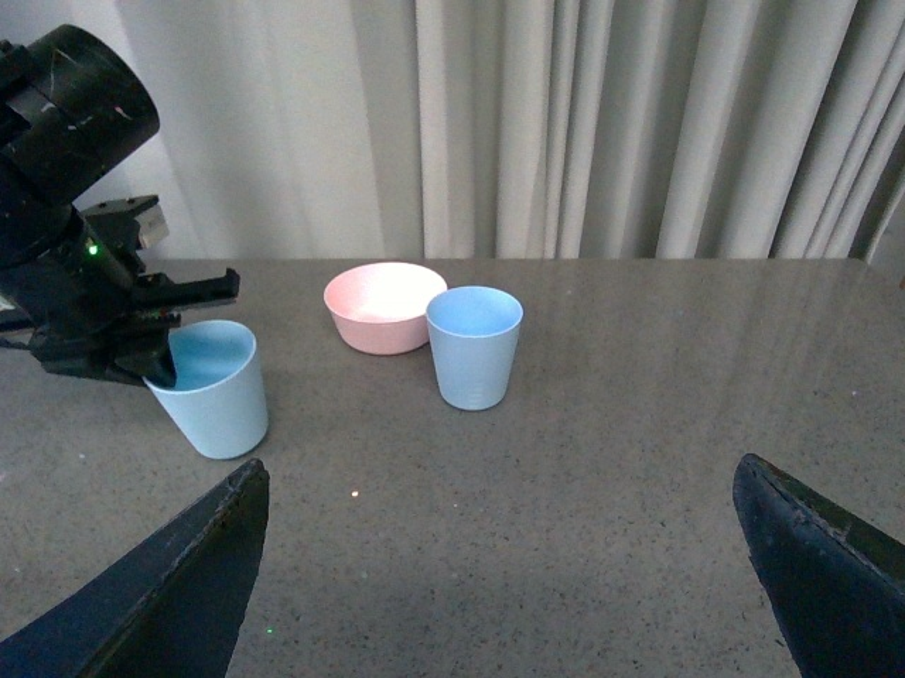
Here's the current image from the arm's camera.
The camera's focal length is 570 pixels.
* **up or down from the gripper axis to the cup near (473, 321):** down
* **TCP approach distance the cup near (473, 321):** 355mm
